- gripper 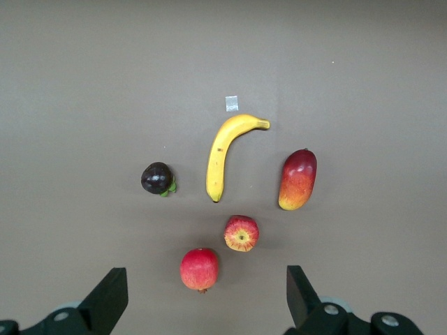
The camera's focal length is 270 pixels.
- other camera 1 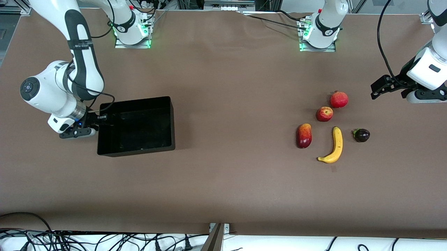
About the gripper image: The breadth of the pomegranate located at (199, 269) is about 7.6 cm.
